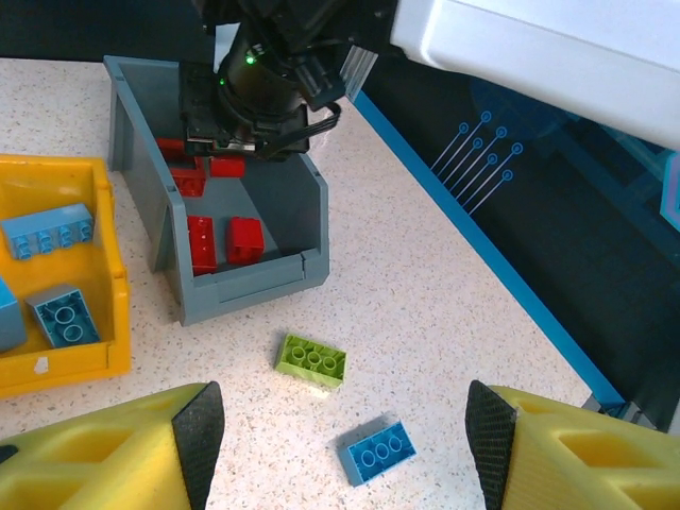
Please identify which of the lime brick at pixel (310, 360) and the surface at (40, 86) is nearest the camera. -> lime brick at pixel (310, 360)
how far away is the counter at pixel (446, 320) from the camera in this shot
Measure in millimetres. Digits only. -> 530
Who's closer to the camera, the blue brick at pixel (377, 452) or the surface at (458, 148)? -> blue brick at pixel (377, 452)
